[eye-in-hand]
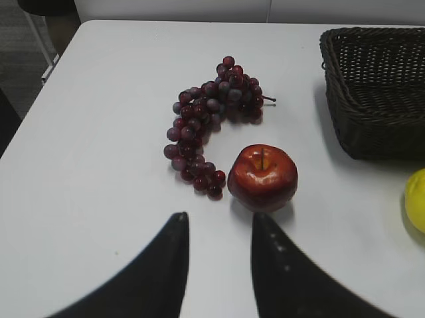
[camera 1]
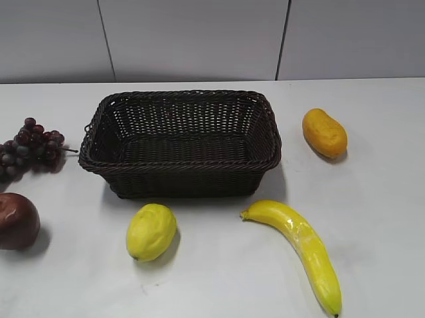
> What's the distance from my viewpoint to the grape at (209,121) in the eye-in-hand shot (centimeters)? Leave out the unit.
46.4
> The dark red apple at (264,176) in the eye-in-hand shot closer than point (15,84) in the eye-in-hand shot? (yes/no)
Yes.
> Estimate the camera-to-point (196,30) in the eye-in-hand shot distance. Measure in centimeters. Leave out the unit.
65.6
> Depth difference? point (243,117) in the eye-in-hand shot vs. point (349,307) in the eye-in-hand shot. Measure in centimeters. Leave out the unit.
42.0
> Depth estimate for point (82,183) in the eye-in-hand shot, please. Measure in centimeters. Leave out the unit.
41.0
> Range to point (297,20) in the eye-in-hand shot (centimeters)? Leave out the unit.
70.0
